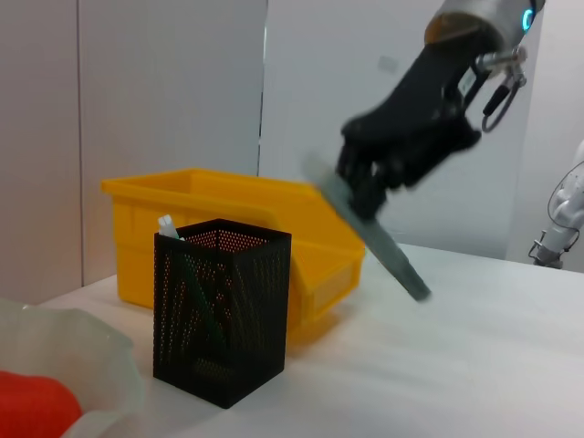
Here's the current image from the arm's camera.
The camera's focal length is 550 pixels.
The real-world width of the pen holder is close to 96 mm.
Measured end to end, the pen holder is approximately 139 mm.
